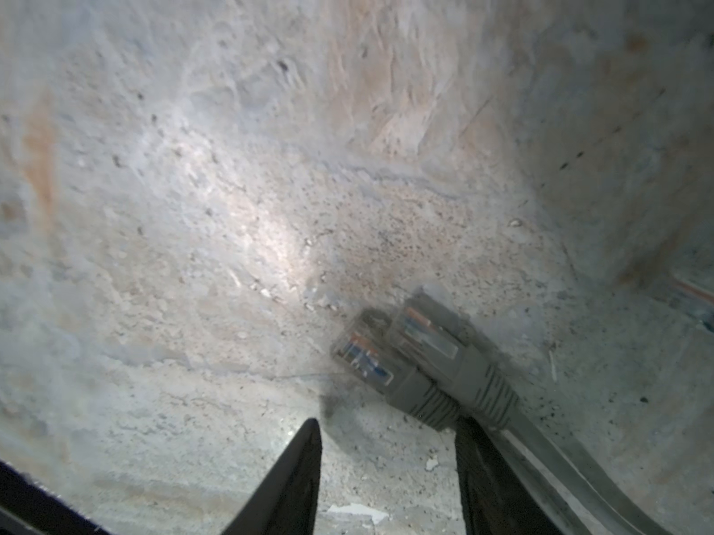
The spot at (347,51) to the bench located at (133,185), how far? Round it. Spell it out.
six centimetres

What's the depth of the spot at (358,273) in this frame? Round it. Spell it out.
nine centimetres

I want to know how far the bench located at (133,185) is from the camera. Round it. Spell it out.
eight centimetres

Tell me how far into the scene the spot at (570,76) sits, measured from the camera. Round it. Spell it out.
seven centimetres

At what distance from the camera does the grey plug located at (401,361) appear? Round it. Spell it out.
nine centimetres

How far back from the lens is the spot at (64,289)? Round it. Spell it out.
ten centimetres

